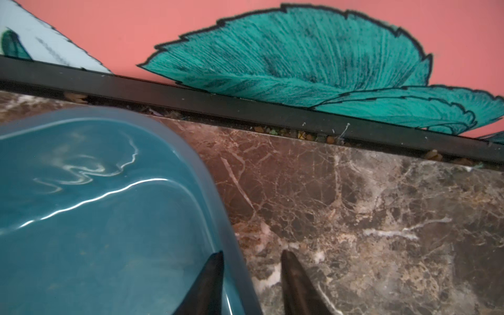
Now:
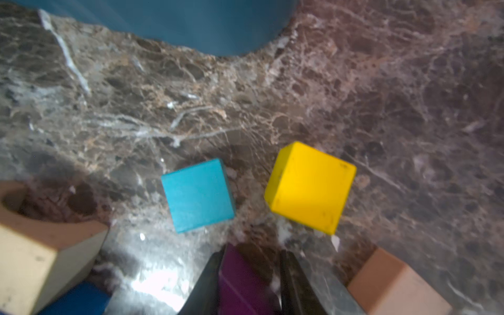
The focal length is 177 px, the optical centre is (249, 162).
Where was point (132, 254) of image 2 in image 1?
out of view
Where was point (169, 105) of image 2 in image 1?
out of view
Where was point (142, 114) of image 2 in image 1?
out of view
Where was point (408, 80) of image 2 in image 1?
out of view
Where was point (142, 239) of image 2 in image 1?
out of view
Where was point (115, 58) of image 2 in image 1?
out of view
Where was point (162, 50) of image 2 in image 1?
out of view
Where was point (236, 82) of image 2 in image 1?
out of view
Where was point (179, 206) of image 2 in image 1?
out of view
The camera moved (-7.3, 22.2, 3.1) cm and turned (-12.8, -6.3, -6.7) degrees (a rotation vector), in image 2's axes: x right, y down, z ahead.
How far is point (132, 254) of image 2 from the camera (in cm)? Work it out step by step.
Match in image 1: out of view, so can't triangulate
Depth by eye ≈ 9.9 cm
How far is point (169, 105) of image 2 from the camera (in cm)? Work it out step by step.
Match in image 1: out of view, so can't triangulate
Depth by eye ≈ 10.1 cm
